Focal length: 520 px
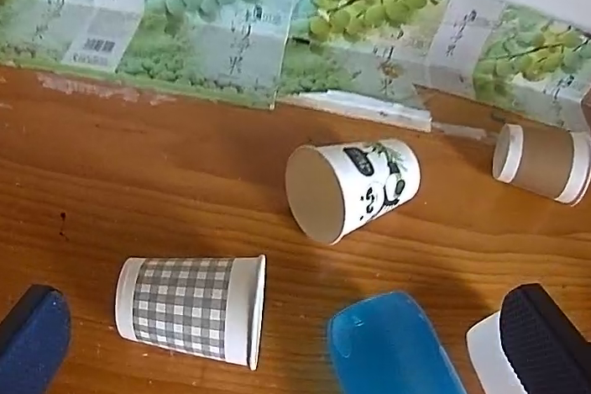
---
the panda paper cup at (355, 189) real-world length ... 10.3 centimeters
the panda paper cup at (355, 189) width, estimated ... 6.2 centimeters
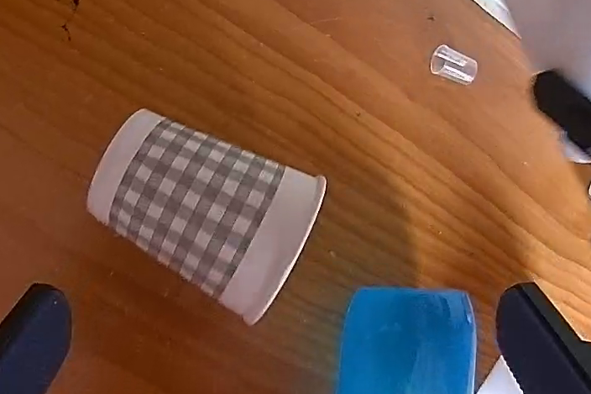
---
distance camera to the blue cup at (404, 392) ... 20.7 centimeters
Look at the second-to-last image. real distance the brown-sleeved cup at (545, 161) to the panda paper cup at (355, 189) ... 18.8 centimeters
